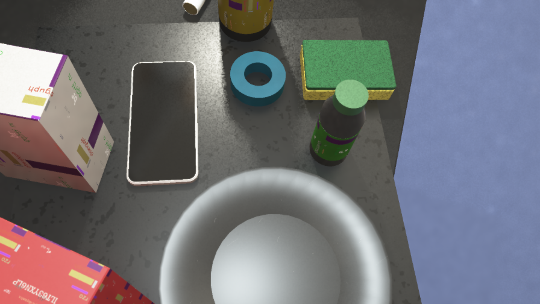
(1) At what distance from the camera does the box near (x=49, y=122) appear? Reply in plain English.
Solution: In camera coordinates, the box near (x=49, y=122) has a depth of 13.8 inches.
(2) please estimate depth for the sponge near (x=345, y=64)
Reply in plain English.
Solution: From where the picture was taken, the sponge near (x=345, y=64) is about 20.8 inches away.
(3) Say how far the box near (x=49, y=122) is from the phone near (x=163, y=124). Reply in plain English.
Solution: The direct distance between the box near (x=49, y=122) and the phone near (x=163, y=124) works out to 6.3 inches.
(4) Estimate, in the real 3D scene, the distance from the point at (x=408, y=85) to the sponge near (x=345, y=64). Reply in plain English.
Solution: A string stretched from the point at (x=408, y=85) to the sponge near (x=345, y=64) would measure 3.5 inches.
(5) Would the phone near (x=163, y=124) be more than 29 inches from the camera in this shot?
Solution: no
(6) Camera distance of the point at (x=259, y=89)? Reply in plain English.
Solution: From the lens, the point at (x=259, y=89) is about 20.3 inches away.
(7) Given the point at (x=351, y=263) and the point at (x=408, y=85), return the one closer to the camera. Reply in plain English.
Solution: The point at (x=351, y=263) and the point at (x=408, y=85) differ in depth, and the closer of them is the point at (x=351, y=263).
